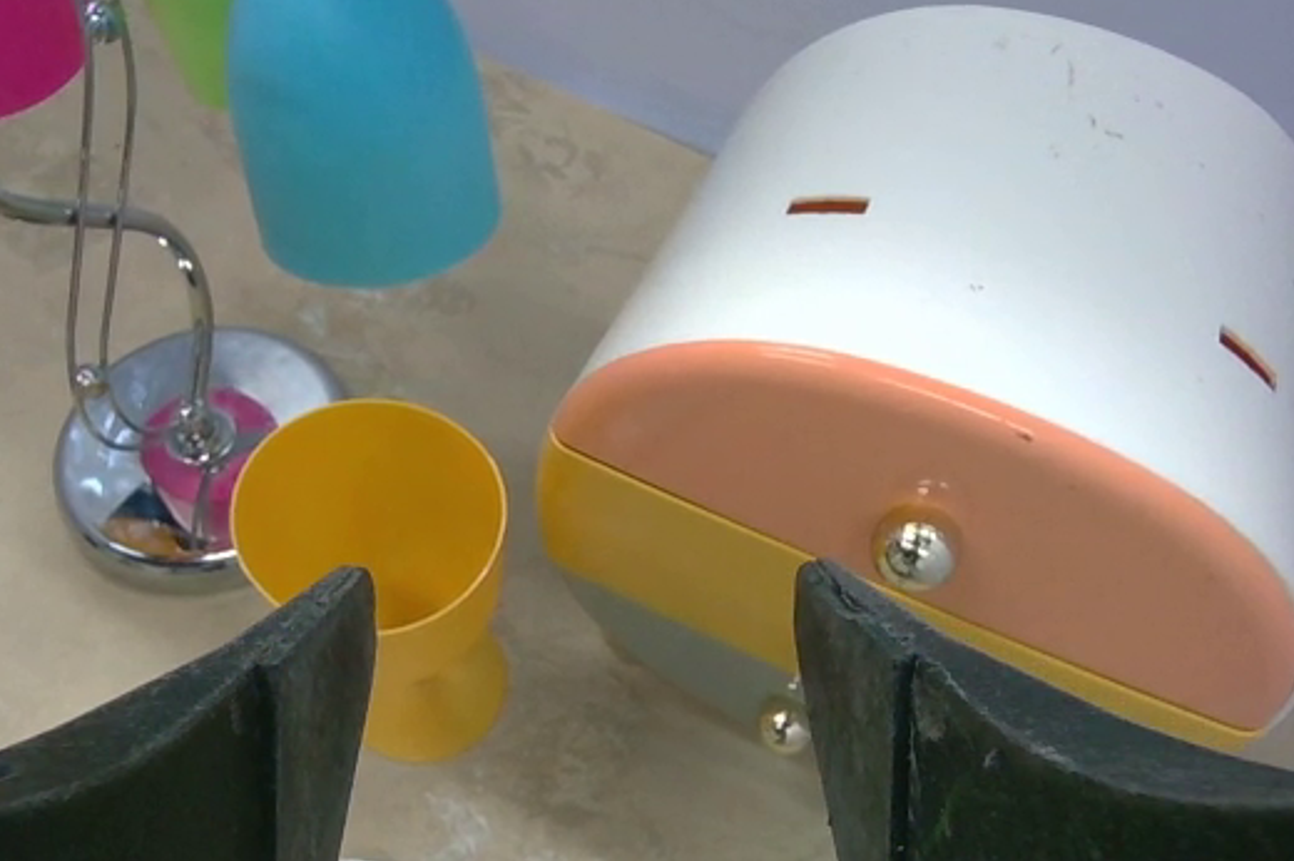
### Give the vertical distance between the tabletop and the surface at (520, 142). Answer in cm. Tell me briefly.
The surface at (520, 142) is 0.0 centimetres above the tabletop.

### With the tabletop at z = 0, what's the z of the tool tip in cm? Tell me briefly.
To bring its tips level with the tabletop, the hand must descend 29.7 centimetres.

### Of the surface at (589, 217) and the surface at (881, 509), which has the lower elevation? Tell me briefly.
Of the surface at (589, 217) and the surface at (881, 509), the surface at (589, 217) is lower.

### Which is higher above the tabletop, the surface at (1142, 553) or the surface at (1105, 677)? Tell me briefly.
The one that's higher is the surface at (1142, 553).

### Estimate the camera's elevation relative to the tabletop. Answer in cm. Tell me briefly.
The camera is 43.4 centimetres above the tabletop.

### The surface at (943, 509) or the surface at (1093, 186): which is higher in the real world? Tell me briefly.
Of the surface at (943, 509) and the surface at (1093, 186), the surface at (1093, 186) is higher.

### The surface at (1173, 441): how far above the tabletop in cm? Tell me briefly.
Relative to the tabletop, the height of the surface at (1173, 441) is 25.0 centimetres.

